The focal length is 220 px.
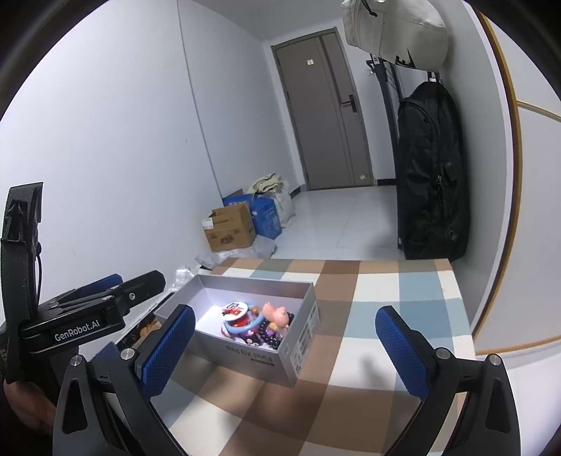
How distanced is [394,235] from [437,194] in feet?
3.076

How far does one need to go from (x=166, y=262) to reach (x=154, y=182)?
1.436 feet

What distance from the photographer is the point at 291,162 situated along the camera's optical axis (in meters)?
2.467

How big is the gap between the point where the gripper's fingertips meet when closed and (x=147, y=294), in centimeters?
10.1

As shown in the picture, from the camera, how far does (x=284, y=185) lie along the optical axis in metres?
1.662

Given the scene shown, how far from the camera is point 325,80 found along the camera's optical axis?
1897mm

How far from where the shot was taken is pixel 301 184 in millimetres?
2659

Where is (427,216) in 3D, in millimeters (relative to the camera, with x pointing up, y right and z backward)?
(58, 305, -395)

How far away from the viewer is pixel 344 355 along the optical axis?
0.199 metres

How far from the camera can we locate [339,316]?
252 millimetres

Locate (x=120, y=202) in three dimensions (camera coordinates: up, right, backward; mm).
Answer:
(195, -786, -787)

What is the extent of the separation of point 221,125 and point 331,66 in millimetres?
1520

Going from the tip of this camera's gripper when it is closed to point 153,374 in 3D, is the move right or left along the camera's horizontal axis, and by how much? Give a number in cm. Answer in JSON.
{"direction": "left", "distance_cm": 4.9}

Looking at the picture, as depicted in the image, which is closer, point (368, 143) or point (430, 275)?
point (430, 275)

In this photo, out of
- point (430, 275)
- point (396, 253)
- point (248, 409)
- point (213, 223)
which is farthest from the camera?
point (213, 223)

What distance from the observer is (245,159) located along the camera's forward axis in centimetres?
168.7

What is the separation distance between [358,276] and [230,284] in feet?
0.623

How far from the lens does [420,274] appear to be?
272mm

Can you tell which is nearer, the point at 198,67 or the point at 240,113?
the point at 198,67

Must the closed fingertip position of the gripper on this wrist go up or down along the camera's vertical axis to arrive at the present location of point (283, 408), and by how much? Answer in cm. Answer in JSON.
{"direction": "down", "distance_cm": 11.5}

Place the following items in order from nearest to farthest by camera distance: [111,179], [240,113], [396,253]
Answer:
[111,179], [396,253], [240,113]

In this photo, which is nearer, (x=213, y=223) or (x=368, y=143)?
(x=213, y=223)

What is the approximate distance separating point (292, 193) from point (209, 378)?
96.24 inches

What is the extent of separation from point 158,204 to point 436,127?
119.0 centimetres

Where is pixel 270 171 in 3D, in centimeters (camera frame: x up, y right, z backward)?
(71.1, -15.3, -205.1)

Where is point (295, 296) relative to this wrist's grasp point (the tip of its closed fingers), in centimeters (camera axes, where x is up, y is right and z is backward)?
(-2.5, 0.9, -11.7)

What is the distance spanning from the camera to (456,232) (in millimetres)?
350
